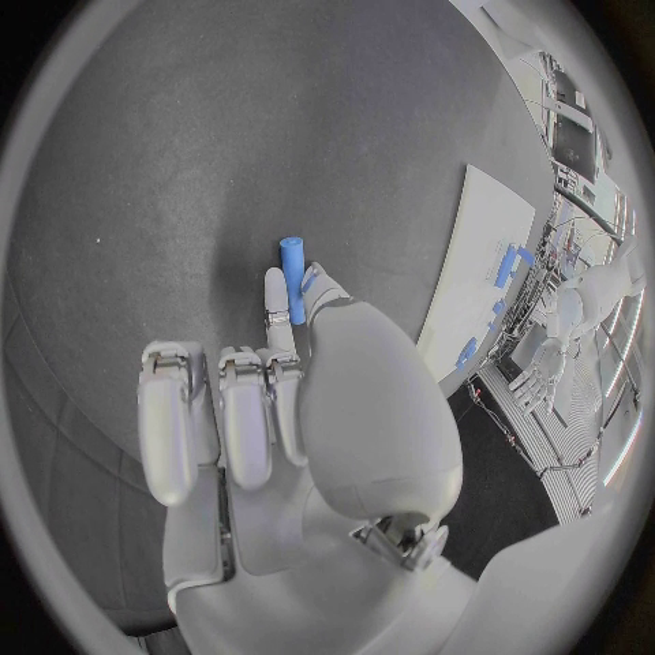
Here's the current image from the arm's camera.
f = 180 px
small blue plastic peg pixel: (294, 261)
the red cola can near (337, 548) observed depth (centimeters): not found
